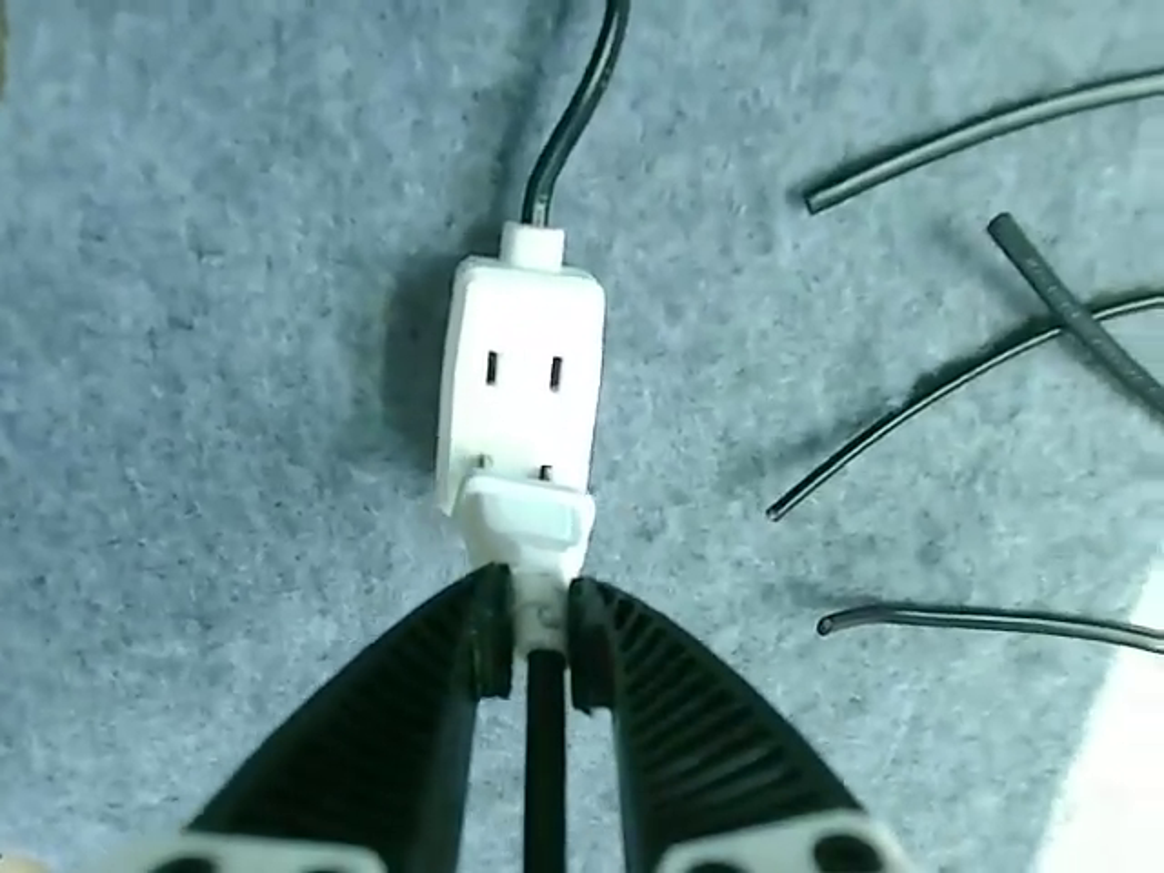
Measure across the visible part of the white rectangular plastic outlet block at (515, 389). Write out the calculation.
True span: about 2.9 cm
Endpoints: (443, 382), (597, 398)
Apparent span = sqrt((597 - 443)^2 + (398 - 382)^2) = 155 px
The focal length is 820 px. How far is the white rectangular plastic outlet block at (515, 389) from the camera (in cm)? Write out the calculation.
Distance from the camera = focal length * true span / apparent span = 820 * 2.9 / 155 = 15.3 cm
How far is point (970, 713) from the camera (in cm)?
21.9
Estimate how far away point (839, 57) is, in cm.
15.6
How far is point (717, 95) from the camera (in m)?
0.156
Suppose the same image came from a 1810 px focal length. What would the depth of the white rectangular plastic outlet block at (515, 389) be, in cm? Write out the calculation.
Distance from the camera = focal length * true span / apparent span = 1810 * 2.9 / 155 = 33.9 cm
